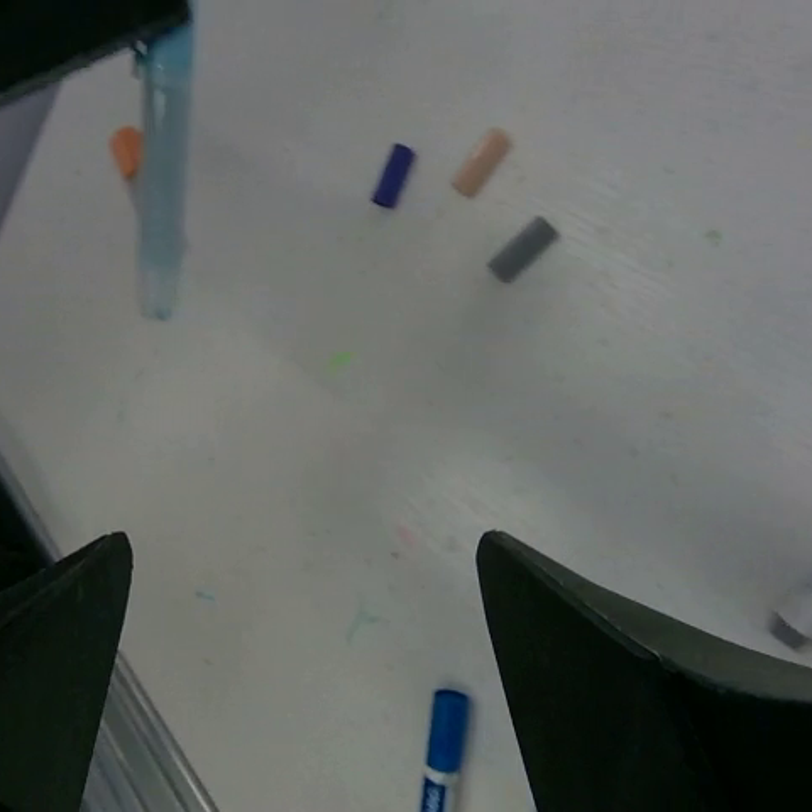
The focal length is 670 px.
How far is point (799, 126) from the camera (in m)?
0.235
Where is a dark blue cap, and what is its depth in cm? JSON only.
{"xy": [449, 735], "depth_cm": 28.2}
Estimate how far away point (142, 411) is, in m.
0.449
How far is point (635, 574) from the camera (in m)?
0.254
